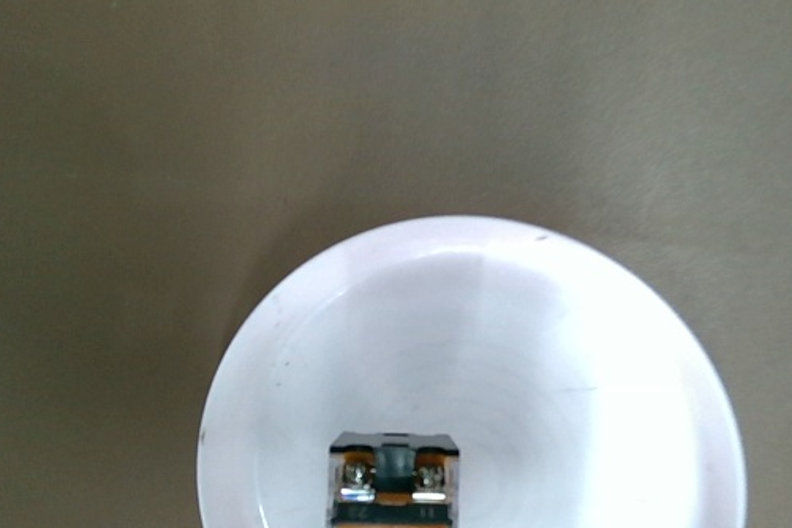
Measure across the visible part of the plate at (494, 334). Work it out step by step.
Actual span ≈ 17.9 cm
Edge pixels: (211, 387), (742, 459)
Apparent span = sqrt((742 - 211)^2 + (459 - 387)^2) = 536 px
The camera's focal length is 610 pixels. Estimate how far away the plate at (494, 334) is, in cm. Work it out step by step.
Depth = focal length * actual span / apparent span = 610 * 17.9 / 536 = 20.4 cm
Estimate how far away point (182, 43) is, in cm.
21.9
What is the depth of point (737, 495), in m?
0.19
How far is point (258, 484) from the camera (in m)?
0.23
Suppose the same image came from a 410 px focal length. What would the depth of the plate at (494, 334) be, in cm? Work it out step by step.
Depth = focal length * actual span / apparent span = 410 * 17.9 / 536 = 13.7 cm
